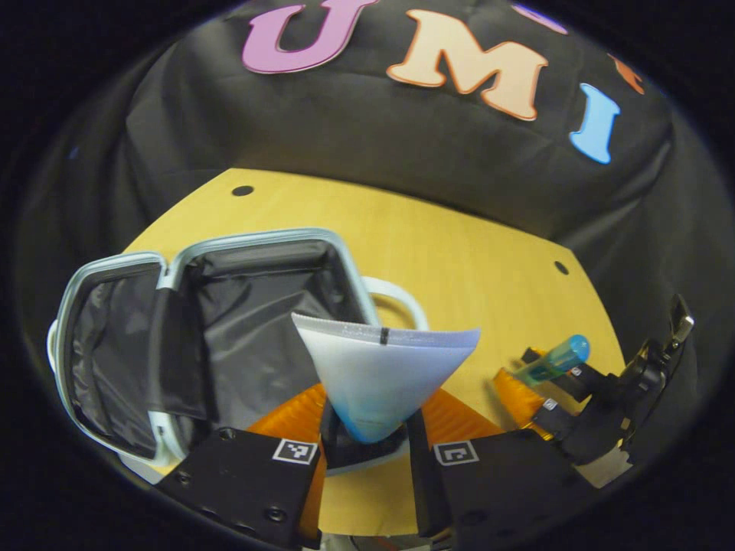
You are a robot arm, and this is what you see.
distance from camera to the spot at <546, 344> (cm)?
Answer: Maybe 33.4 centimetres.
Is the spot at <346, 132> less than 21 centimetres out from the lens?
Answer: no
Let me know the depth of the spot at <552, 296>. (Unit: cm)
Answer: I'd estimate 43.3 centimetres.
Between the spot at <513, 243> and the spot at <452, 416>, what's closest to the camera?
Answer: The spot at <452, 416> is the nearer one.
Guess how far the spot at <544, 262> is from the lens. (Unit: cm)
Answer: Depth: 52.5 centimetres.
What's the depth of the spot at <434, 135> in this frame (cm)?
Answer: It's 43.8 centimetres away.
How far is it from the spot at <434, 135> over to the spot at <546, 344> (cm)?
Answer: ~53.0 centimetres
